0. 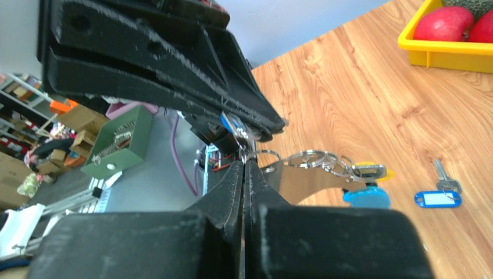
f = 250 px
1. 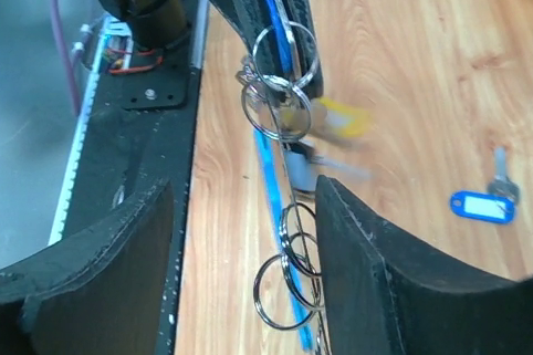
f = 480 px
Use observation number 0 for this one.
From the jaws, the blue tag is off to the right as seen in the photo.
